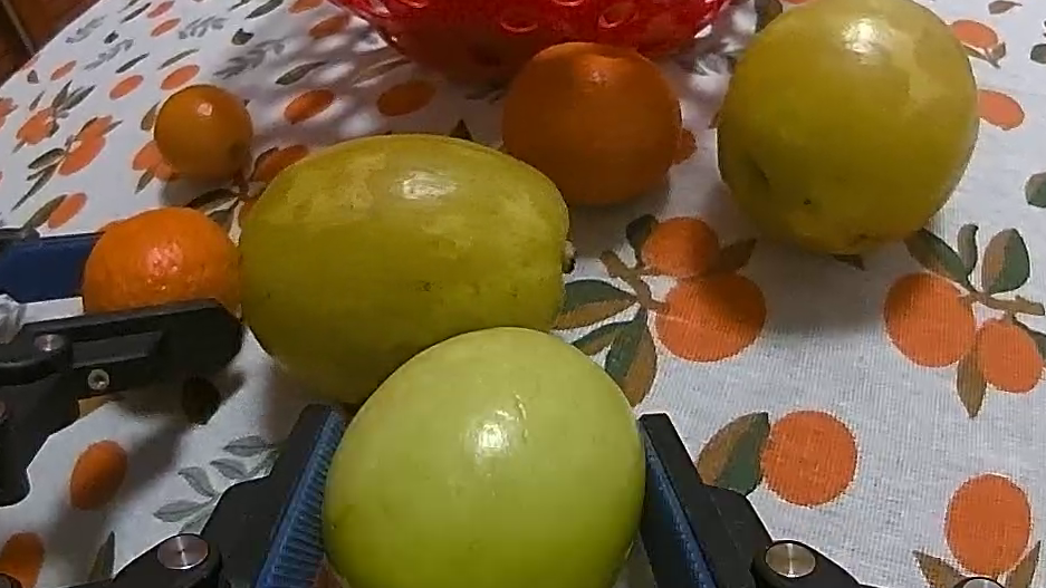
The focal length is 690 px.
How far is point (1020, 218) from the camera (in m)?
0.148
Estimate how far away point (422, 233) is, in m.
0.121
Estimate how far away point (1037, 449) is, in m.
0.107
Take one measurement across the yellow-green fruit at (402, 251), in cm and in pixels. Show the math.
Physical span: about 6.7 cm
Edges: (243, 312), (557, 192)
Span in pixels = sqrt((557 - 243)^2 + (312 - 192)^2) = 336 px
